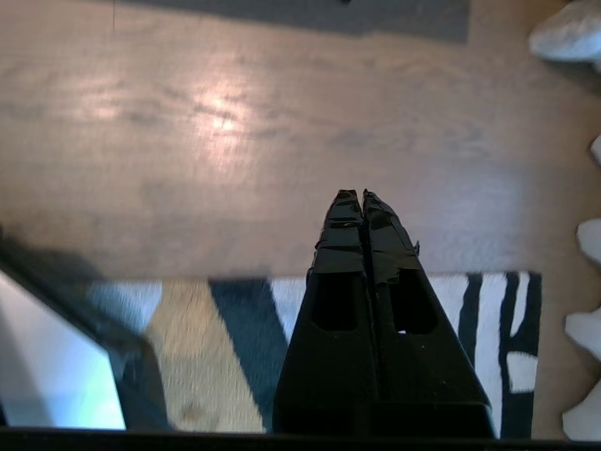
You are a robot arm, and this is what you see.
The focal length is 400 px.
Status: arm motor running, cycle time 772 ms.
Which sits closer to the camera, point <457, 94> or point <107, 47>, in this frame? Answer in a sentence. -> Point <107, 47> is the nearer one.
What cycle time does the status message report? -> 772 ms
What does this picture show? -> It shows a black gripper pointing out over a wooden floor with a patterned rug on it.
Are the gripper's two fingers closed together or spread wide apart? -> Closed together
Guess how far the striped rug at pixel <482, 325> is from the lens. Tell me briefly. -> Approximately 72.3 cm.
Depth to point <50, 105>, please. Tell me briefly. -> 57.3 cm or so.
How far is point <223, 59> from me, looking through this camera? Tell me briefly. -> 60.6 cm, roughly.
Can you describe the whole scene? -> A black two-fingered gripper is seen from above, over a brownish wood floor with light reflecting off it. Beneath it lies a rug with dark, white and tan shapes, and a dark-framed object with a pale, bright surface sits at the lower left. Several whitish objects line the right edge, and part of a grey area shows at the top.
